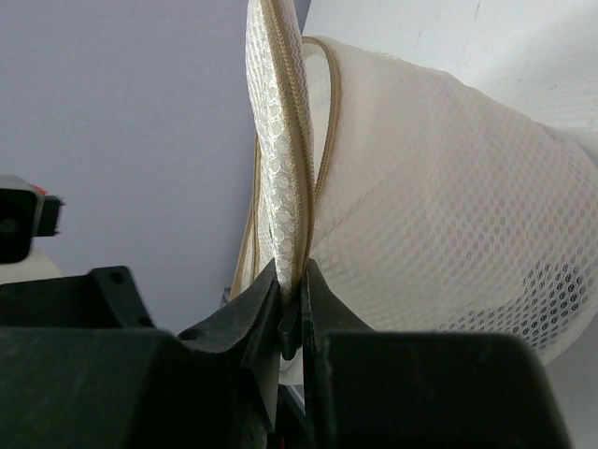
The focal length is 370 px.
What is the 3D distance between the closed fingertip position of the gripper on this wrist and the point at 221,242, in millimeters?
540

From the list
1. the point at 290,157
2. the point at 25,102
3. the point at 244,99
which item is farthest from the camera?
the point at 244,99

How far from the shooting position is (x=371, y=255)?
0.143 metres

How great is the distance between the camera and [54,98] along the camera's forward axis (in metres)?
0.521

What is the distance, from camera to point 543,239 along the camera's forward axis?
0.164m

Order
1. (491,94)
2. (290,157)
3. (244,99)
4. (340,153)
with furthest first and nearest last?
(244,99)
(491,94)
(340,153)
(290,157)

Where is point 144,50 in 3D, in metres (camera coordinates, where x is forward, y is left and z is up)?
(0.557, 0.249, 0.264)

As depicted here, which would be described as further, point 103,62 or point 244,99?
point 244,99

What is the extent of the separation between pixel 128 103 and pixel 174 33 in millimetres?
132

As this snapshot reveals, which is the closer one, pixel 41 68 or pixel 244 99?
pixel 41 68

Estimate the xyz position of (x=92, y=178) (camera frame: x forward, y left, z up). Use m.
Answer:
(0.559, 0.330, 0.068)

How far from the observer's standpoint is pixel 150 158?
1.934 feet

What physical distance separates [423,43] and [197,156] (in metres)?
0.410

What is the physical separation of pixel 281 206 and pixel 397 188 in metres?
0.057

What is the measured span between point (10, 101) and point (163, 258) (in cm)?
30.9

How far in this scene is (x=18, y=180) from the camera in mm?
197

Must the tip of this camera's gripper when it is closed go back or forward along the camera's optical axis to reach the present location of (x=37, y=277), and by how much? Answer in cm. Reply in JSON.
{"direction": "forward", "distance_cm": 4.6}

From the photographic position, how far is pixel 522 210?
0.532 feet

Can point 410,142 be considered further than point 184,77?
No

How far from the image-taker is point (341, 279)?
0.470 feet

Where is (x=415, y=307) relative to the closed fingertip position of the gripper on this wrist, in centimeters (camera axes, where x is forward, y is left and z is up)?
(0.4, -5.1, -1.7)

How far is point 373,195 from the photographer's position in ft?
0.469

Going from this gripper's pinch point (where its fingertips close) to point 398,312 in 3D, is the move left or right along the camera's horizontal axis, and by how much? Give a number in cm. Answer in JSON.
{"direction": "right", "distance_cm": 4.3}

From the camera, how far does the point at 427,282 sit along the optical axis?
0.494ft

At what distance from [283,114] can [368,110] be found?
62 millimetres

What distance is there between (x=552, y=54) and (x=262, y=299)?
9.75 inches

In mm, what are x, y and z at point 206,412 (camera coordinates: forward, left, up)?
(43, 12, -23)
